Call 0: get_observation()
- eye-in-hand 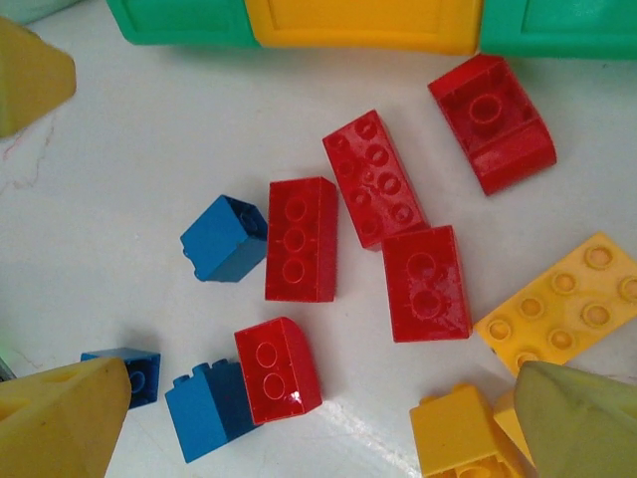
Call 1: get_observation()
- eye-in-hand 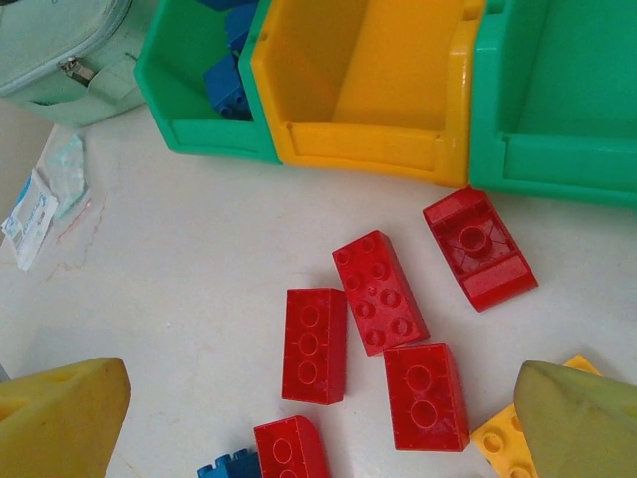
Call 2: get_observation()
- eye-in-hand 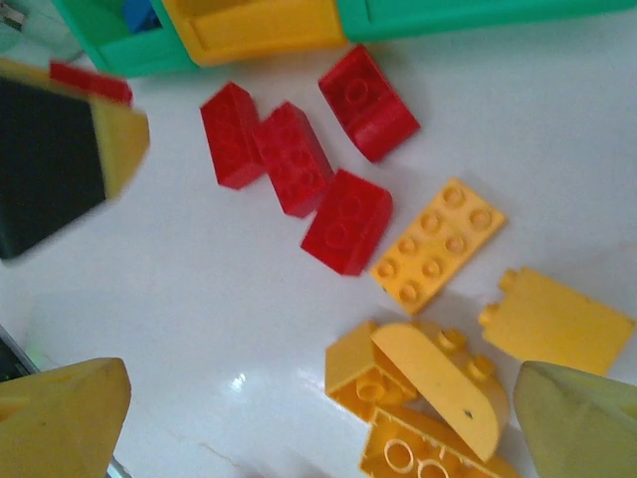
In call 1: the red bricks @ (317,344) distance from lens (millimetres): 225
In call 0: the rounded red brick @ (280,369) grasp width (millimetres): 37
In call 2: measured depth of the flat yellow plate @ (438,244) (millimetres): 185
